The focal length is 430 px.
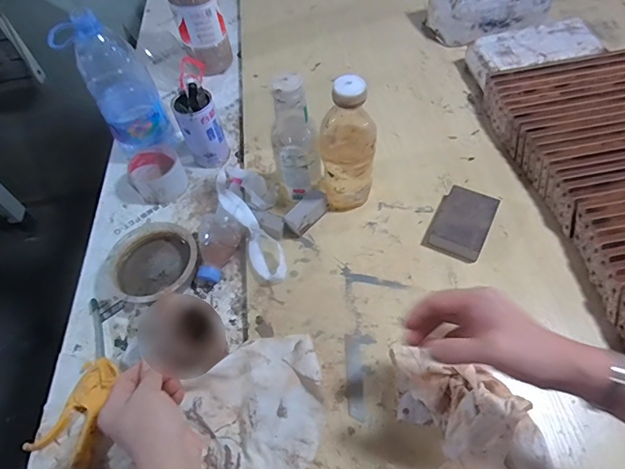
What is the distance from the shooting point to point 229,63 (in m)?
0.920

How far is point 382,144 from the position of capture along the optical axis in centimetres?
71.9

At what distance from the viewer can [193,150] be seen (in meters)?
0.717

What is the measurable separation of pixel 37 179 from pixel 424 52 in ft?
5.267

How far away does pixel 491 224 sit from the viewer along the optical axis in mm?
599

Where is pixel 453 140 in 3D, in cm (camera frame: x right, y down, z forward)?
(23.8, -15.9, 72.3)

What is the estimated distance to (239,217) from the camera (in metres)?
0.616

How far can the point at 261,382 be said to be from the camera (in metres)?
0.510

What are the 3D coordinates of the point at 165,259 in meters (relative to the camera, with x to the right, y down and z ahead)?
(-0.217, 0.037, 0.634)

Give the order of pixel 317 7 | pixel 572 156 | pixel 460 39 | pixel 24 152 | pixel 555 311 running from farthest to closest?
1. pixel 24 152
2. pixel 317 7
3. pixel 460 39
4. pixel 572 156
5. pixel 555 311

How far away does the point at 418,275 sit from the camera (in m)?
0.580

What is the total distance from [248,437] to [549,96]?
663 mm

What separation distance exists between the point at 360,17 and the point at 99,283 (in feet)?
2.607

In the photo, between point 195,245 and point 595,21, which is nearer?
point 195,245

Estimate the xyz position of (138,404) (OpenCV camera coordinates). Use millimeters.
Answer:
(-156, 152, 384)

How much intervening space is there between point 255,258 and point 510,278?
0.347 meters

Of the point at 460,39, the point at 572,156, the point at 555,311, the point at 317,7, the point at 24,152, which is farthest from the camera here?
the point at 24,152

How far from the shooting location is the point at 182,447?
0.376 m

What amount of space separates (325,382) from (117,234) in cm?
40.7

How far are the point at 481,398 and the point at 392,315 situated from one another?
5.62 inches

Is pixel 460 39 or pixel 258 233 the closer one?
pixel 258 233

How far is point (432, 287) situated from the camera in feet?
1.859

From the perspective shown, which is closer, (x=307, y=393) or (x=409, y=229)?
(x=307, y=393)
